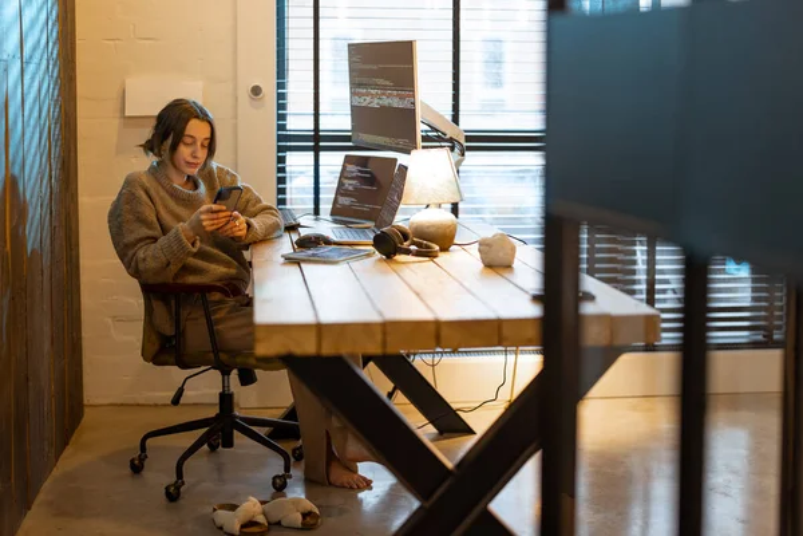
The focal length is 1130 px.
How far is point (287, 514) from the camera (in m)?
3.230
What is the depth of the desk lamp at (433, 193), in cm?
350.6
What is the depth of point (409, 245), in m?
3.289
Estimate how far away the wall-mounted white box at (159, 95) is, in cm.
450.0
